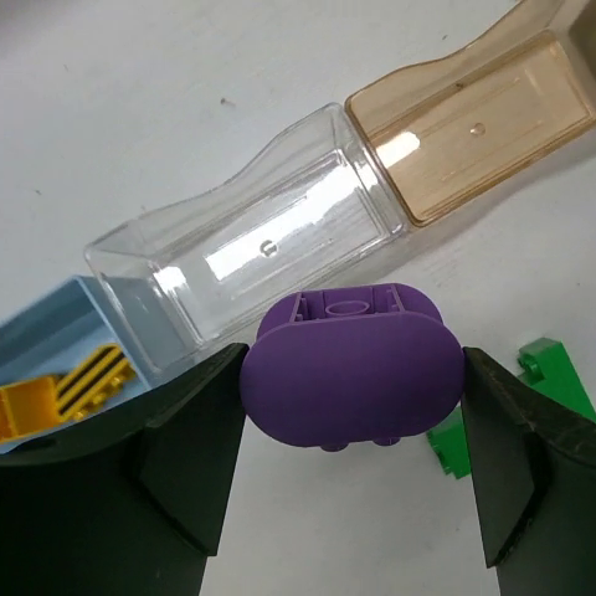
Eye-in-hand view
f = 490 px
Can I get the width of the purple lego at (349,365)? Give it in cm. No need to be exact. Don't use digits. six centimetres
farther from camera: the purple lego at (349,365) or the green lego at (545,360)? the green lego
what is distance between the green lego at (545,360) and the purple lego at (349,365)
Give it in cm. No need to be exact. Don't use digits. twenty centimetres
